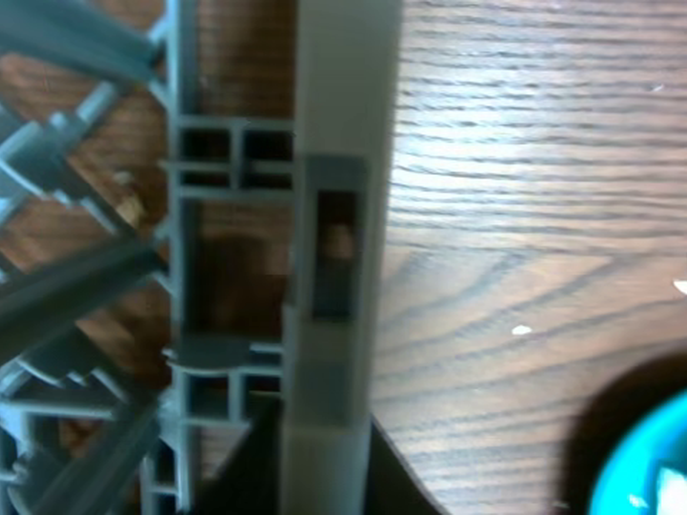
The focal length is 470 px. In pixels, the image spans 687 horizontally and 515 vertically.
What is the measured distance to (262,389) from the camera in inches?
5.72

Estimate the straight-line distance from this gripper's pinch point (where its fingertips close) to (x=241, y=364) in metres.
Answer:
0.049

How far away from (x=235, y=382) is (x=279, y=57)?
0.099 m

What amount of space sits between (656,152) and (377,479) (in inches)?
5.42

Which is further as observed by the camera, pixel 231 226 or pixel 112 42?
pixel 231 226

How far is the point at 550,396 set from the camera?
0.162 meters

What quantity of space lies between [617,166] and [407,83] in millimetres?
70

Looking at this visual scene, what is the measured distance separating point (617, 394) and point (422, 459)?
0.070 meters

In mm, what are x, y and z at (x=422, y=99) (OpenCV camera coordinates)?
(24, -48, 142)

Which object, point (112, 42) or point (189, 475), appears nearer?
point (112, 42)

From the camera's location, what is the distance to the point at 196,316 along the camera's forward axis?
0.151 meters

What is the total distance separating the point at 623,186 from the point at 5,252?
20.1 cm

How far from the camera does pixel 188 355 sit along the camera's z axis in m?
0.138

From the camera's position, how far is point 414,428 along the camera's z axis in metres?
0.165

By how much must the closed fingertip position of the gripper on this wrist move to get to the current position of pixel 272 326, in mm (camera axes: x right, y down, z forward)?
(-18, -11, 58)

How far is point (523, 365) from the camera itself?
160mm

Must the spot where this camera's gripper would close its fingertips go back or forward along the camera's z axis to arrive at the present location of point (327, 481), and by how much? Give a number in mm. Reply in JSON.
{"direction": "back", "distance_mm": 35}

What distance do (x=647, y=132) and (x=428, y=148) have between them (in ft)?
0.216

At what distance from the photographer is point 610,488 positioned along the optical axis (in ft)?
0.530

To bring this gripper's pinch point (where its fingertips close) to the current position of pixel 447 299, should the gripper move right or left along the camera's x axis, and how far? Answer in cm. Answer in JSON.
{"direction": "right", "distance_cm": 4.0}

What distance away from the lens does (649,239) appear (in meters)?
0.151

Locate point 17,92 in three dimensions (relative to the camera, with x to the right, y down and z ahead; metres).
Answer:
(-0.101, -0.051, 0.138)

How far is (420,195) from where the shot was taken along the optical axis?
14.8cm

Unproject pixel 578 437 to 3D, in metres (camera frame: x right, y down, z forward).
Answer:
(0.082, 0.063, 0.165)
